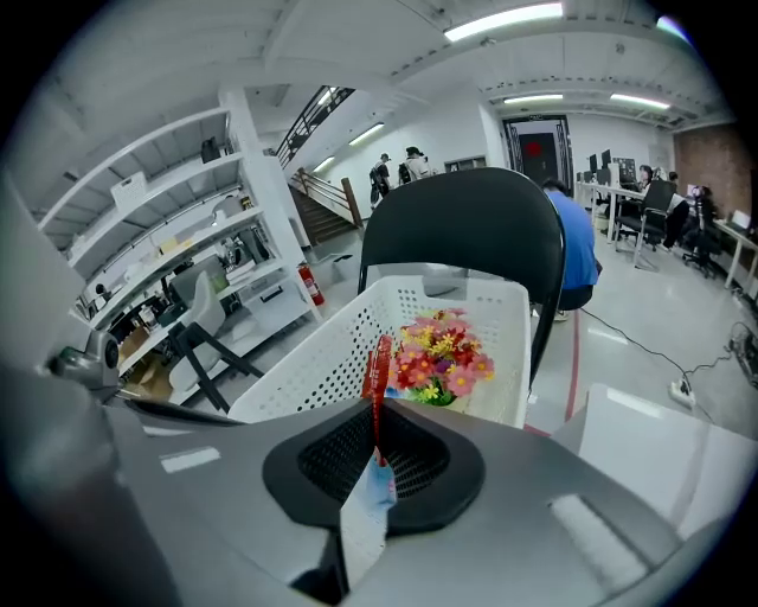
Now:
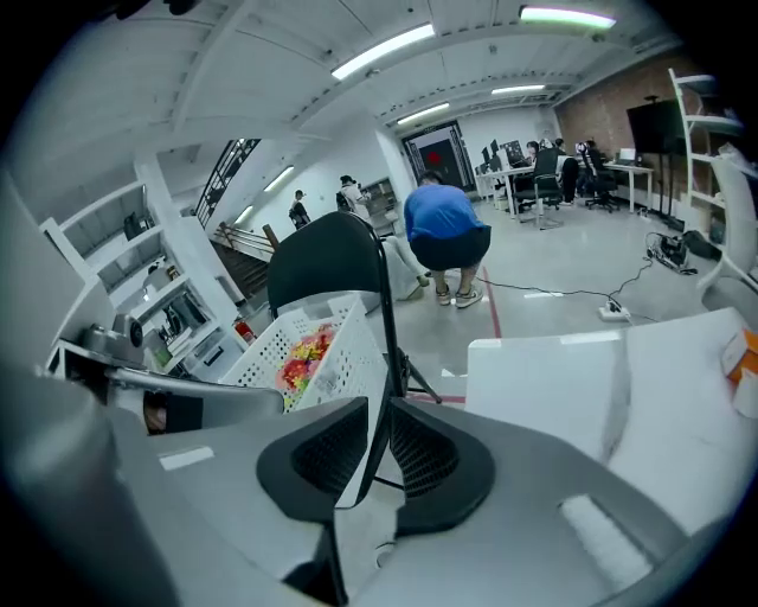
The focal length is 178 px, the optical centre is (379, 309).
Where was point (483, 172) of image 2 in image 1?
[586, 180]
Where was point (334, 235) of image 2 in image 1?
[494, 198]
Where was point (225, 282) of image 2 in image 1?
[295, 225]
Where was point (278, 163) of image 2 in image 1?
[369, 118]
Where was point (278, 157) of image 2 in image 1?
[370, 111]
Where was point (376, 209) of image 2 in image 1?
hidden
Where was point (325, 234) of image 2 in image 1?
[477, 194]
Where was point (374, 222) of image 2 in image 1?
hidden
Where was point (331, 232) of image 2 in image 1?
[488, 194]
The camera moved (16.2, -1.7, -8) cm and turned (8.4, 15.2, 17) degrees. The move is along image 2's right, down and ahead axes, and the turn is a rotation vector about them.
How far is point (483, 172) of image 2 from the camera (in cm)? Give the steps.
Same point in image 1: (586, 180)
Lens distortion: too large to triangulate
Estimated depth ≈ 317.0 cm
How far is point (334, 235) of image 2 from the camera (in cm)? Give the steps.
Same point in image 1: (494, 198)
Lens distortion: too large to triangulate
Estimated depth ≈ 37.1 cm
